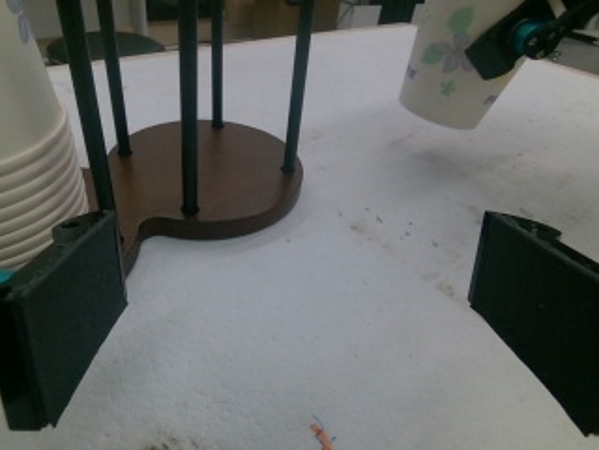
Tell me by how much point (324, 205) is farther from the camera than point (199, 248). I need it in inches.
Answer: 1.7 inches
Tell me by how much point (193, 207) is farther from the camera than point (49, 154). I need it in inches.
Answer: 2.1 inches
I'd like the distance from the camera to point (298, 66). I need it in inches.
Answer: 7.5 inches
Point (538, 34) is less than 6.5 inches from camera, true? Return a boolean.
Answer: False
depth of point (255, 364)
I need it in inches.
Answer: 5.5 inches
